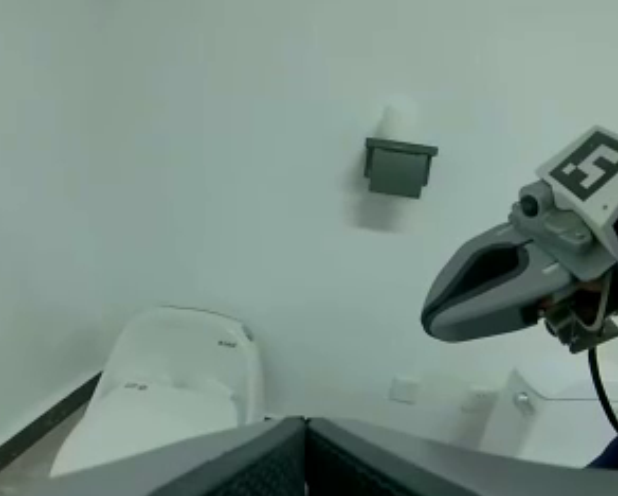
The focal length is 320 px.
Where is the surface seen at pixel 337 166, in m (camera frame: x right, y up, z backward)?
(0.081, 0.233, -0.895)

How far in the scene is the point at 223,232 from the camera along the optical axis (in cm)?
101.1

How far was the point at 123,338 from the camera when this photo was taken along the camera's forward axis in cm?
76.9

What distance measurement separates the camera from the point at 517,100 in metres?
0.75

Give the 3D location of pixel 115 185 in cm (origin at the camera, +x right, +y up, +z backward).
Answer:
(-70.5, 23.5, -105.6)

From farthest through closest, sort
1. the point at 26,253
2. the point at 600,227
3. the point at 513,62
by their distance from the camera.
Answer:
the point at 26,253
the point at 513,62
the point at 600,227

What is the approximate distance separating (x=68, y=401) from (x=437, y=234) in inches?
60.40

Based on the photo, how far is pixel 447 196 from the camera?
85.2cm

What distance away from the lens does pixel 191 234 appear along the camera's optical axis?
1.04 m

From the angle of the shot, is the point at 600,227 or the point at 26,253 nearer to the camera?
the point at 600,227

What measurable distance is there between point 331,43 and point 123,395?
1.08 metres

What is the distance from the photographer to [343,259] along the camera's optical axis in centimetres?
95.0

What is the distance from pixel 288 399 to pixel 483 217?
89.7 centimetres

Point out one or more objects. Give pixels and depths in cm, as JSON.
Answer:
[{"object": "toilet", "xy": [166, 384], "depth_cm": 75.2}]

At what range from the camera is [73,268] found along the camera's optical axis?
1089 millimetres

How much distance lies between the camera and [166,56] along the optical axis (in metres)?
0.91

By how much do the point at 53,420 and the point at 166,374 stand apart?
0.74 metres
